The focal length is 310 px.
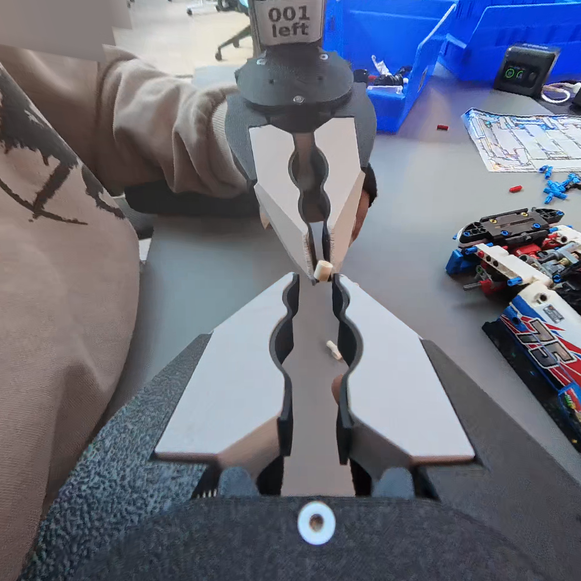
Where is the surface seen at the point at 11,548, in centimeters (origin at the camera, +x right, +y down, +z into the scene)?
(-11.5, 10.8, 13.7)

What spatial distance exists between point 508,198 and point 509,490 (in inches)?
14.99

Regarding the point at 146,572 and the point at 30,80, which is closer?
the point at 146,572

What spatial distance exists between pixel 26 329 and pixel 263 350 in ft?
0.501

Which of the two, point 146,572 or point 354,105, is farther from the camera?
point 354,105

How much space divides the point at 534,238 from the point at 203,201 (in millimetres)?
320

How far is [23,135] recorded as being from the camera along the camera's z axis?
9.09 inches

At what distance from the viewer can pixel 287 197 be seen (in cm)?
17.0

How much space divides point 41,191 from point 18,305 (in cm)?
9.0

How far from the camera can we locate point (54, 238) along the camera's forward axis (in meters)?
0.216

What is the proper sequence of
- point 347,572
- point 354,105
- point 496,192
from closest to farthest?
point 347,572 < point 354,105 < point 496,192

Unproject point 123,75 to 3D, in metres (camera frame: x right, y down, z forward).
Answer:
(-0.151, -0.199, 0.317)

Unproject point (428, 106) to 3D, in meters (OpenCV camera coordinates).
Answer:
(0.231, -0.301, 0.506)

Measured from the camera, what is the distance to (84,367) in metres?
0.193

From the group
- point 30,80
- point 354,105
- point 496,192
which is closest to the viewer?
point 354,105

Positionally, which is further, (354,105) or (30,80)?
(30,80)

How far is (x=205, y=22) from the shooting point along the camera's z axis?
3.619 m

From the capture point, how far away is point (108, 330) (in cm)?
22.1

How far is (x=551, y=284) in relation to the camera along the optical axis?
0.663 ft

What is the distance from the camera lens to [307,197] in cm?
23.9

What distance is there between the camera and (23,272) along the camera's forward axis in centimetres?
18.8

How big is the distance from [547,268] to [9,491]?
34.7cm

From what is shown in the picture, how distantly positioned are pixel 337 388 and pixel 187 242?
0.702 ft
